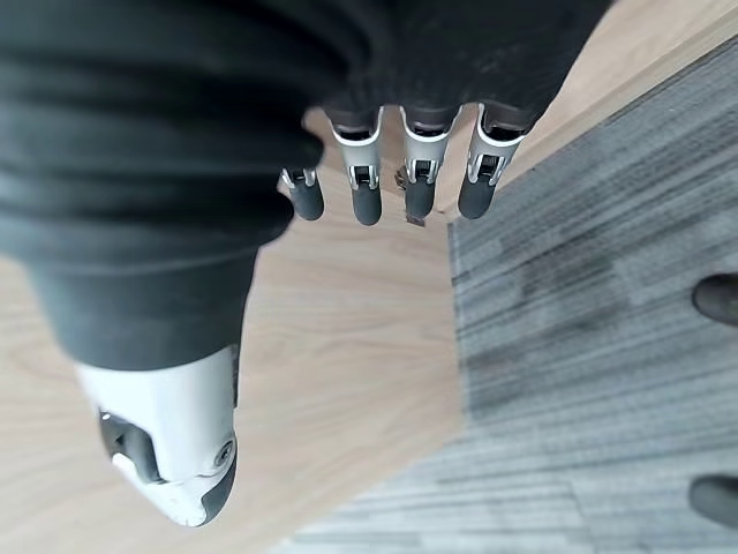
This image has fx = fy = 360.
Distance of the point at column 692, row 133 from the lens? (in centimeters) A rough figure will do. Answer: 49
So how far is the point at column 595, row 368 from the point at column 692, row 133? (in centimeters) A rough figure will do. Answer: 36
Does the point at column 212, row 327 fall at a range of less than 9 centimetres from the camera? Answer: yes
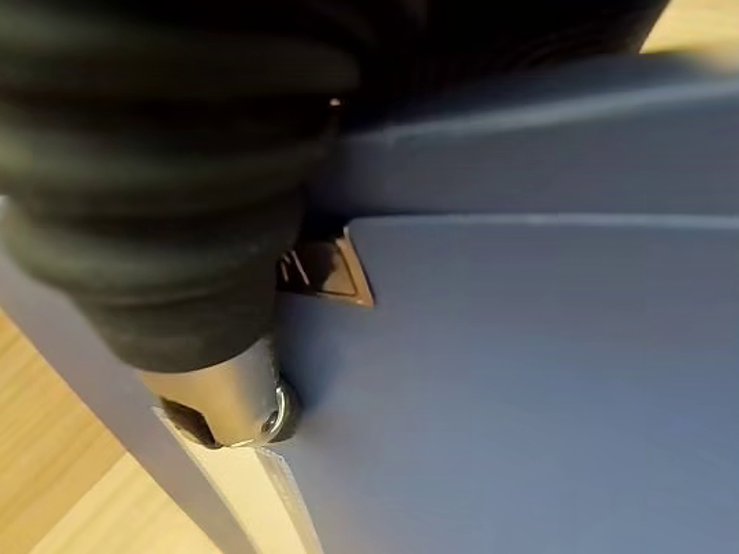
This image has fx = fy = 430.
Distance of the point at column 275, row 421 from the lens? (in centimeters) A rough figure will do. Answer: 11
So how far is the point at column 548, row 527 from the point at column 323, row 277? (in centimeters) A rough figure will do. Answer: 7
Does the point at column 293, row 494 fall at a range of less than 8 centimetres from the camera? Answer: no
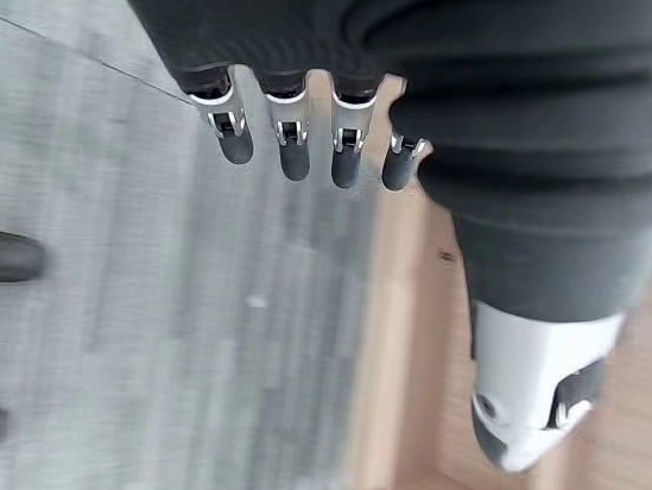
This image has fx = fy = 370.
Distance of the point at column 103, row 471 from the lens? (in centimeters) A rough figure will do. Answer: 56
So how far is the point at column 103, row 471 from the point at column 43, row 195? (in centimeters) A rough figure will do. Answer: 43
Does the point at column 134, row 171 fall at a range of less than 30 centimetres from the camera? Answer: no
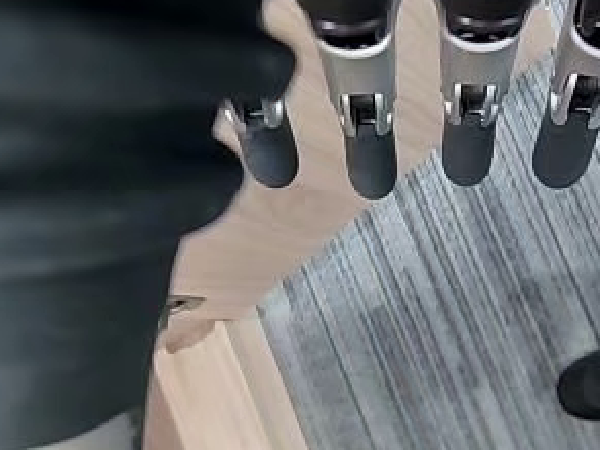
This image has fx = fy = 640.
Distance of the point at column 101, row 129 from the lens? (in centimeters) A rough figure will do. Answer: 5
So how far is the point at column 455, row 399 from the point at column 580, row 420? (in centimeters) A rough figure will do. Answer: 12
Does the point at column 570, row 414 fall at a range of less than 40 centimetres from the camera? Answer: no
